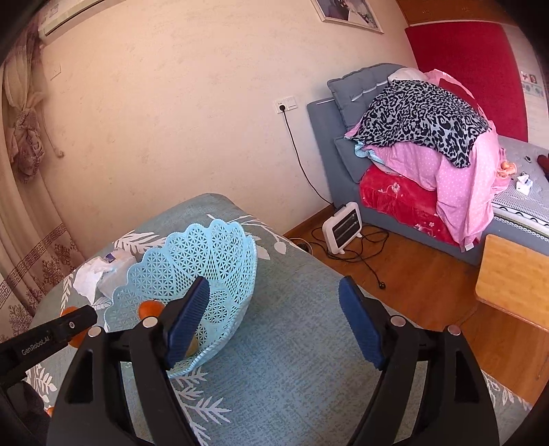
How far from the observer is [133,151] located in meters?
0.890

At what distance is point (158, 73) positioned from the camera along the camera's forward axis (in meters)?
0.803

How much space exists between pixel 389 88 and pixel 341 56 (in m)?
0.564

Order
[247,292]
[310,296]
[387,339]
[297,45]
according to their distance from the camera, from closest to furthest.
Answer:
[387,339]
[247,292]
[310,296]
[297,45]

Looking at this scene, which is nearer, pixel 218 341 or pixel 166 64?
pixel 218 341

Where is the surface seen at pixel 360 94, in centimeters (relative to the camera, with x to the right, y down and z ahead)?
(60.9, -90.1, 116.5)

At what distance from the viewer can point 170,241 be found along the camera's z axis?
281mm

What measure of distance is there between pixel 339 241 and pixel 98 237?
4.740 ft

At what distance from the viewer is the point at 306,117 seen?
132.9 cm

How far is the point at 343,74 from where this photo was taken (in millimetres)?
1362

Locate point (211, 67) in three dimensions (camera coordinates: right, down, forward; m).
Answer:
(-0.349, -0.909, 0.930)

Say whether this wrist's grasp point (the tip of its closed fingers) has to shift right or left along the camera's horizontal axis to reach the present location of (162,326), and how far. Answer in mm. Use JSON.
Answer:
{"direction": "left", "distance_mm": 44}

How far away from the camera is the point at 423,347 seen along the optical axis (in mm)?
56

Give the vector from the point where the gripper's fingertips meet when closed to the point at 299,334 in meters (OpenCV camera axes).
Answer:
(0.023, 0.057, 0.034)

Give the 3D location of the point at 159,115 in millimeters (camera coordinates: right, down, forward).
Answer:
(-598, -586, 897)

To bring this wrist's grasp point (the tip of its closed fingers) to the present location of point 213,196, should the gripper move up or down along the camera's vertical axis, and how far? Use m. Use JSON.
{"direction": "up", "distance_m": 0.110}

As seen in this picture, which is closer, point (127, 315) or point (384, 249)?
point (127, 315)

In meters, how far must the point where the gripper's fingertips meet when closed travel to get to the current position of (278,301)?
0.083

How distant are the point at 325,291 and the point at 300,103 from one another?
1414mm

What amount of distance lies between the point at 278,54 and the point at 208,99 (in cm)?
60.1

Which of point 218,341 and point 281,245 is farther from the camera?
point 281,245

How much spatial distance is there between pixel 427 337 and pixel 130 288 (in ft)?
1.046

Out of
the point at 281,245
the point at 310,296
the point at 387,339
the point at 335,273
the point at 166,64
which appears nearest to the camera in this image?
the point at 387,339

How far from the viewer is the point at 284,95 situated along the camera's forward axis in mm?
1202

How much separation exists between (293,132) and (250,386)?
1.408m

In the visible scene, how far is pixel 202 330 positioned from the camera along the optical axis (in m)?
0.198

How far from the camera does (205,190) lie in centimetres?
115.4
